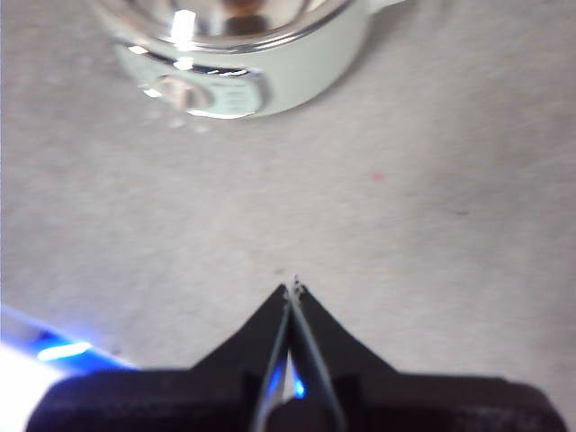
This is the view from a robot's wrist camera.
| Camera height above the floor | 0.388 metres |
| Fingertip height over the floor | 0.262 metres |
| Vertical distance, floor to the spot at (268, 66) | 0.117 metres |
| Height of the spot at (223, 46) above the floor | 0.137 metres |
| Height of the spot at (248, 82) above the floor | 0.107 metres |
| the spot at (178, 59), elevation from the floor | 0.125 metres |
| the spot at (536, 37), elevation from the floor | 0.000 metres |
